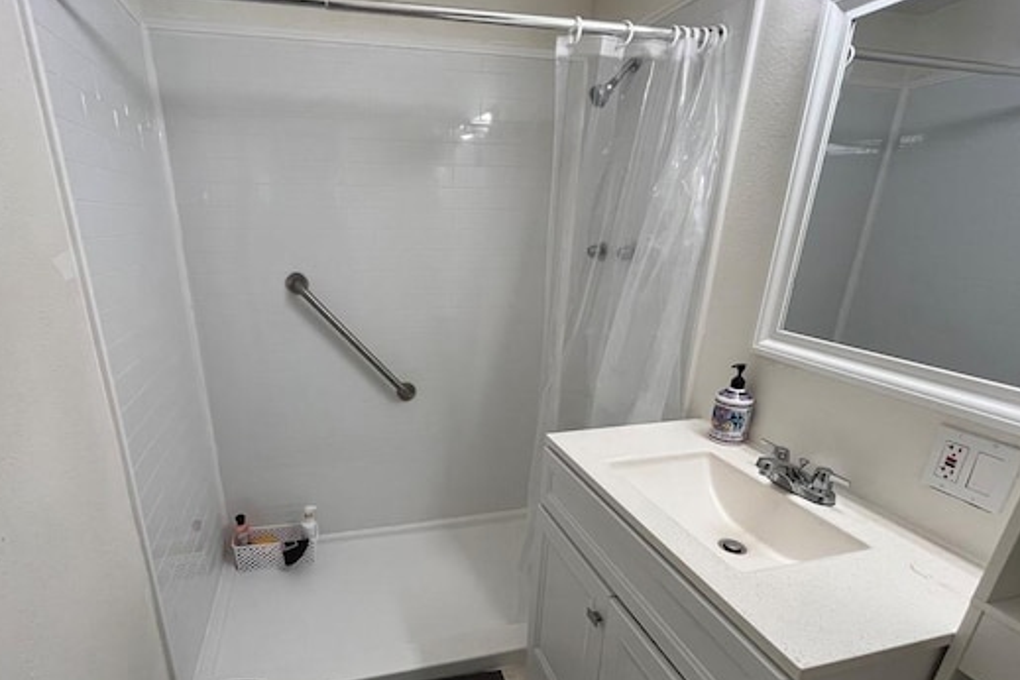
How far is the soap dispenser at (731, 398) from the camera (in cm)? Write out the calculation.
Opposite edges: (740, 362), (726, 442)
Real size ≈ 19.9 cm
Size in the image = √((740 − 726)² + (442 − 362)²) = 81 px
Focal length ≈ 490 px
Distance = focal length × real size ÷ size in the image = 490 × 19.9 ÷ 81 = 120.4 cm
